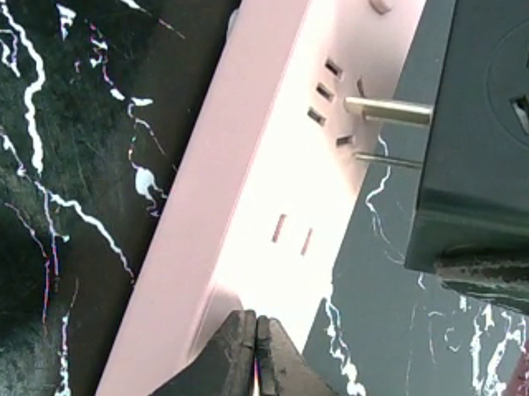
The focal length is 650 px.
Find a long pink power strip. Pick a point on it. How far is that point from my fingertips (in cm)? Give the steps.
Where the fingertips would meet: at (248, 330), depth ~ 14.9 cm
Long pink power strip: at (271, 157), depth ~ 14.8 cm
Ahead = object depth - fingertip depth = 14.8 - 14.9 = -0.1 cm
Right of the fingertips ~ 0.5 cm
Down from the fingertips ~ -4.0 cm
Distance = sqrt(ahead**2 + right**2 + down**2) = sqrt((-0.1)**2 + 0.5**2 + (-4.0)**2) = 4.0 cm
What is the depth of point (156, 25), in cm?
15.1
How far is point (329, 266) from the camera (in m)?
0.173
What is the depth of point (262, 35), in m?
0.153
